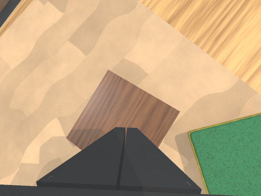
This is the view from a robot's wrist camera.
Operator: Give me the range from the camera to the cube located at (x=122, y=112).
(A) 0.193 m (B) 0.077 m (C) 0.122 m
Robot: (C)
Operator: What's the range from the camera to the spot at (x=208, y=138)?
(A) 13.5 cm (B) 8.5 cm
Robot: (A)
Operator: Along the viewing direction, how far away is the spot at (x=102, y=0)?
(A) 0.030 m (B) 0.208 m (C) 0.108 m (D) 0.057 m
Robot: (B)
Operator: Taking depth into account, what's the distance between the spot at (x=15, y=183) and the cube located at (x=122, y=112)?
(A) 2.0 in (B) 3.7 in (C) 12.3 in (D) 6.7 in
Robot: (D)
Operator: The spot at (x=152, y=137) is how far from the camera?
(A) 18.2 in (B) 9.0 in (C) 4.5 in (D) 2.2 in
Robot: (C)
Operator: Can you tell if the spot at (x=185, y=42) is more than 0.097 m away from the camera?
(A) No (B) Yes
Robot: (B)
